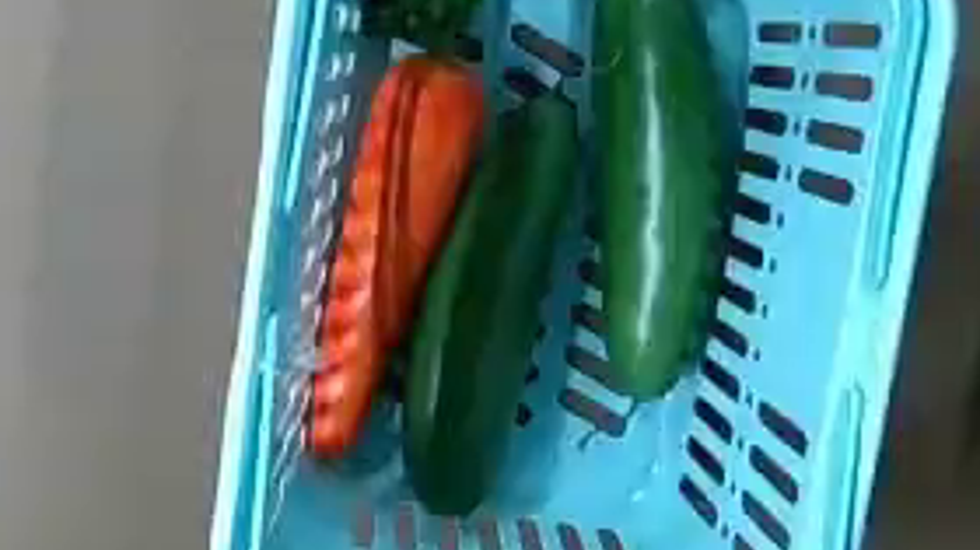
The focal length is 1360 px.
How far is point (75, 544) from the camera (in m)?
0.58
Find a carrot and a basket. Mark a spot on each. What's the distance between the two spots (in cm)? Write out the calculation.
Carrot: pixel (421, 127), depth ~ 50.8 cm
Basket: pixel (663, 541), depth ~ 53.3 cm
Difference in the image plane ~ 18.7 cm
Depth difference = 53.3 - 50.8 = 2.5 cm
Distance = sqrt(difference in the image plane**2 + depth difference**2) = sqrt(18.7**2 + 2.5**2) = 18.9 cm
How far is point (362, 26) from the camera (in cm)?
52.7
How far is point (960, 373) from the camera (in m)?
0.57
